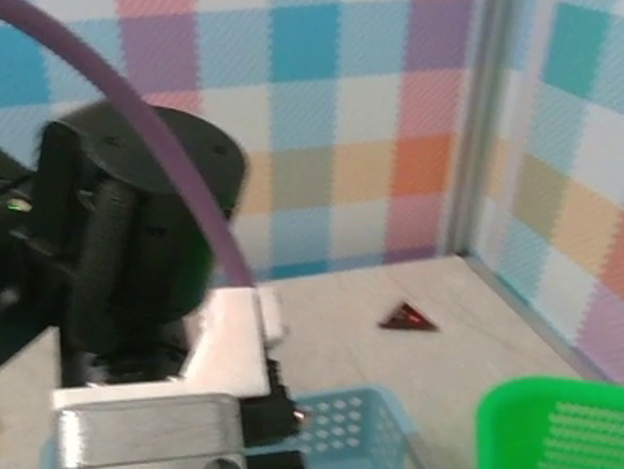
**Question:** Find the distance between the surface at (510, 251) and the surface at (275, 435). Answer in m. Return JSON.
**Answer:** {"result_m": 0.795}

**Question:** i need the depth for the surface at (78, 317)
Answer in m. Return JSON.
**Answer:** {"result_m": 0.224}

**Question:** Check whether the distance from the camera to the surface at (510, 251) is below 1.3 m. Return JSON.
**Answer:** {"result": true}

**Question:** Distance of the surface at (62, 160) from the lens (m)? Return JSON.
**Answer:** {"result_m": 0.212}

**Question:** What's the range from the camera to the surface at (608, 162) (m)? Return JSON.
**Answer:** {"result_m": 0.713}

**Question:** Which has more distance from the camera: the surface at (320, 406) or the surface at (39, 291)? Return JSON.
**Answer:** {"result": "surface at (320, 406)"}

